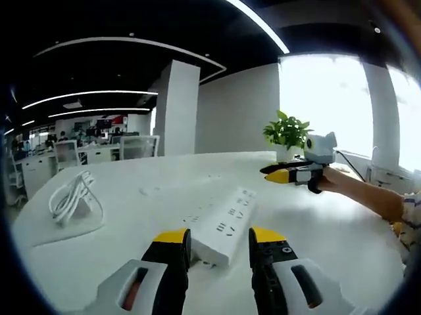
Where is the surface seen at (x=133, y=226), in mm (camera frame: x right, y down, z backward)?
(-132, 100, -178)

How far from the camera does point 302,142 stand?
2.586 ft

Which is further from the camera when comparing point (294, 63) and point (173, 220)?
point (294, 63)

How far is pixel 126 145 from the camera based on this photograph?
120.1 cm

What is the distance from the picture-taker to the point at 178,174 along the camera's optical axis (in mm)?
497

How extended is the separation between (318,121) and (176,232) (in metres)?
2.280

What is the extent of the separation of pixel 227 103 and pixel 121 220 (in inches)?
121.29

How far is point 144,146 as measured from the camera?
53.38 inches

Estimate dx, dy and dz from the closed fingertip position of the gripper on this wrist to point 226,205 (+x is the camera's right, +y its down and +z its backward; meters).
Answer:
(0.019, 0.016, -0.094)

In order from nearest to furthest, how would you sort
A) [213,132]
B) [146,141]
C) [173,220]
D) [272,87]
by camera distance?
[173,220] → [146,141] → [272,87] → [213,132]

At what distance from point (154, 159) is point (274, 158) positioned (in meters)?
0.894

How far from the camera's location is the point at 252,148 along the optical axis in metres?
2.544

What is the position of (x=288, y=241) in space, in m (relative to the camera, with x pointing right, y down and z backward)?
(0.109, 0.117, -0.166)

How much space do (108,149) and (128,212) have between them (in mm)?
2090

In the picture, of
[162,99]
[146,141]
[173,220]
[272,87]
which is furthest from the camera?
[162,99]

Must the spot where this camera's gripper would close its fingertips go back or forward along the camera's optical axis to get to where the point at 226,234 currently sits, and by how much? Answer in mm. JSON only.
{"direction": "forward", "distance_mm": 28}

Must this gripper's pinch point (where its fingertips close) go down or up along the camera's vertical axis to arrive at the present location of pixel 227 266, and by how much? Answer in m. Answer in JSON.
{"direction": "down", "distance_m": 0.062}

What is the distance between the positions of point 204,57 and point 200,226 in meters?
3.015

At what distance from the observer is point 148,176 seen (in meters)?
0.456

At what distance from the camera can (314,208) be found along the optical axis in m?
0.259

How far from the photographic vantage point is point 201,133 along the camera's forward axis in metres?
3.572

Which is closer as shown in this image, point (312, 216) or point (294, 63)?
point (312, 216)

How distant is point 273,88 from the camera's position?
6.799ft

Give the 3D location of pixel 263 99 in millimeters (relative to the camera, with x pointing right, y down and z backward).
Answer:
(862, -1188, -2254)

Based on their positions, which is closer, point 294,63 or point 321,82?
point 321,82

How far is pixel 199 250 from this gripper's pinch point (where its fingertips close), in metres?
0.048

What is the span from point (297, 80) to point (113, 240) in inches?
104.36
